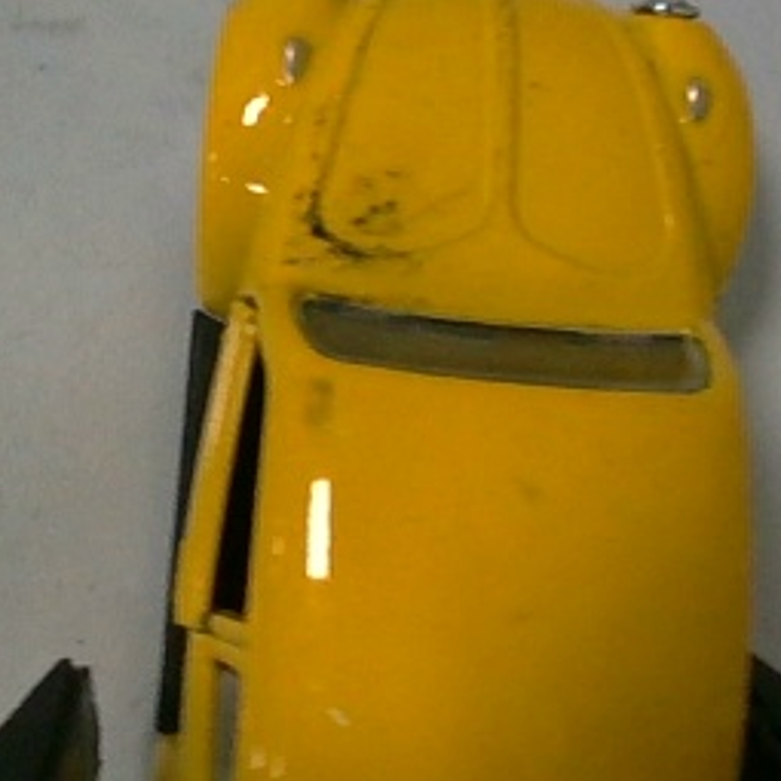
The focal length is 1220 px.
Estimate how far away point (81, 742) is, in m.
0.09
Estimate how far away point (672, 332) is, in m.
0.09
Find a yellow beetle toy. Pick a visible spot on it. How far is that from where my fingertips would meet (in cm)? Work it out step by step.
Where the fingertips would meet: at (336, 677), depth ≈ 10.0 cm
Yellow beetle toy: at (470, 577), depth ≈ 7.8 cm
Forward = object depth − fingertip depth = 7.8 − 10.0 = -2.2 cm
Right of the fingertips ≈ 0.7 cm
Down from the fingertips ≈ -1.1 cm
Distance = √(forward² + right² + down²) = √((-2.2)² + 0.7² + (-1.1)²) = 2.6 cm
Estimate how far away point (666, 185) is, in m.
0.10
